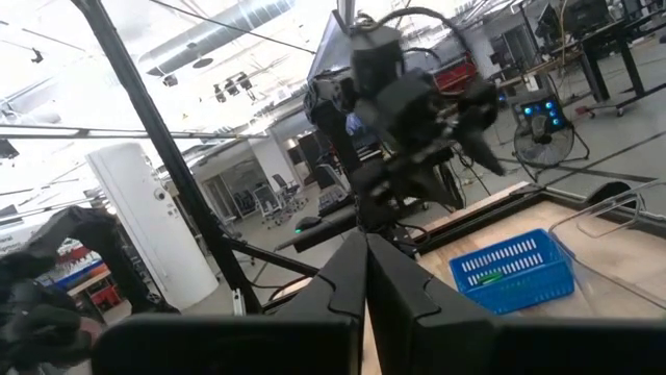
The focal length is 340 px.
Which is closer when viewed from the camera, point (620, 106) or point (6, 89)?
point (6, 89)

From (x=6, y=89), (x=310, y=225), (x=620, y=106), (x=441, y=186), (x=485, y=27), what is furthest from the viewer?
(x=485, y=27)

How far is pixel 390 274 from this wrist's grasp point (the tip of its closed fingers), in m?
0.035

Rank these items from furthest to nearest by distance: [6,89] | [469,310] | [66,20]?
[6,89] > [66,20] > [469,310]

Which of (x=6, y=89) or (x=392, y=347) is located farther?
(x=6, y=89)

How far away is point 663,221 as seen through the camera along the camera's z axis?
18.73 inches

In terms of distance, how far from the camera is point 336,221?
3.957 ft

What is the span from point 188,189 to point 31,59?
3.225 metres

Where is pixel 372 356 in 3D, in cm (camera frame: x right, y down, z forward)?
(6.0, 25.7, 51.2)

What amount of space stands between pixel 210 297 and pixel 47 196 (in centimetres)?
223.9

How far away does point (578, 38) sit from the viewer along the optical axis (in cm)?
343.8

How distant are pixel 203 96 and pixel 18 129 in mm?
1935

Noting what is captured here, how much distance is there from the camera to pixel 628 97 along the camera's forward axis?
359.2 centimetres

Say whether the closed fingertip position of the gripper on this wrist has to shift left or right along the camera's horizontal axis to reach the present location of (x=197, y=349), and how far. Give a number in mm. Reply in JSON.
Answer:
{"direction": "left", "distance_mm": 25}

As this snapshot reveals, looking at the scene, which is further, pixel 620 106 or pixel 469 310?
pixel 620 106

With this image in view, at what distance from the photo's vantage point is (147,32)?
317.1cm

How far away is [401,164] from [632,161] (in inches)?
122.07

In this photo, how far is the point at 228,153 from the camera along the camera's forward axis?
466.4 cm

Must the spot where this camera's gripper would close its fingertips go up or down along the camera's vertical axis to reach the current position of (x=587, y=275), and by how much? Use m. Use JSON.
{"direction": "down", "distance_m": 0.102}

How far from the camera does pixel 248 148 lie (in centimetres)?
471.3

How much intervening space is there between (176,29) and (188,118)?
133.0 centimetres

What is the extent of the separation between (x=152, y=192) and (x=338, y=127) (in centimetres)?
356.4

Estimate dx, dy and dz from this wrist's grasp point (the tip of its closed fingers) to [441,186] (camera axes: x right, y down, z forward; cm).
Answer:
(10.5, -2.0, 24.9)

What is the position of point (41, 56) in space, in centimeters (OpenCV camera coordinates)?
(-250.1, -112.9, 285.2)

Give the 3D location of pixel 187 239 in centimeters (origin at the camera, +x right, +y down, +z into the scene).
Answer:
(-164.7, 56.9, 379.7)

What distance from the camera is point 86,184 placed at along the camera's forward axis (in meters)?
3.964

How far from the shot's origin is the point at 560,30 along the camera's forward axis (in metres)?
3.452
